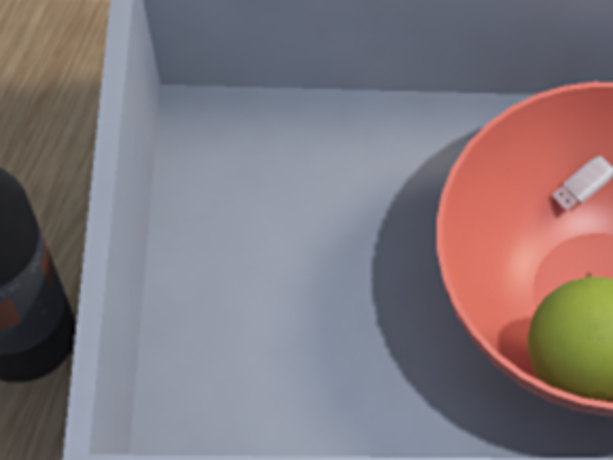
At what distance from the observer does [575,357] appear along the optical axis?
0.788 meters

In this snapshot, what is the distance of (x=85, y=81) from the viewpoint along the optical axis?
97.7cm

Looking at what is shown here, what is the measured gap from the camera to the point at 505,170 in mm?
894

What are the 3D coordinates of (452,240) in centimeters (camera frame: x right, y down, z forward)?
(8.0, 0.6, 86.3)

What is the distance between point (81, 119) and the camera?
96.5 cm

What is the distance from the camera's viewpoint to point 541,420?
863 millimetres

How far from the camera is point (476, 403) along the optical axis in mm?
869

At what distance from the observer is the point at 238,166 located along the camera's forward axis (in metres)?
0.944

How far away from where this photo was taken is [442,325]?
0.892 m

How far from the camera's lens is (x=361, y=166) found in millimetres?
942
